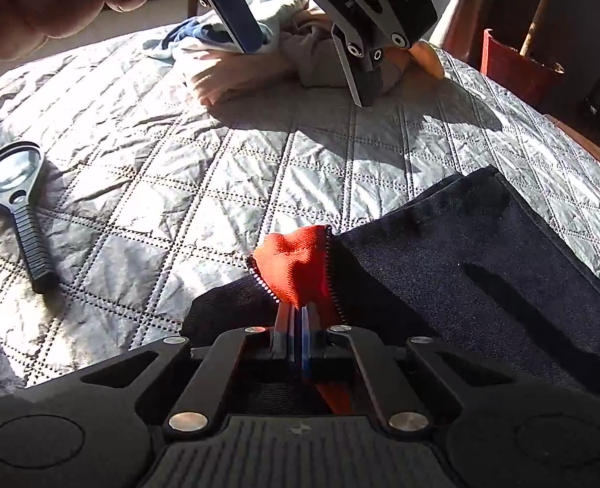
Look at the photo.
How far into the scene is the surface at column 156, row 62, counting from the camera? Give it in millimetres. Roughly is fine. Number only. 369
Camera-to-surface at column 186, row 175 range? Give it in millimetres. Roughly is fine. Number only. 254
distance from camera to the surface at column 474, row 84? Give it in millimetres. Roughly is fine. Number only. 440
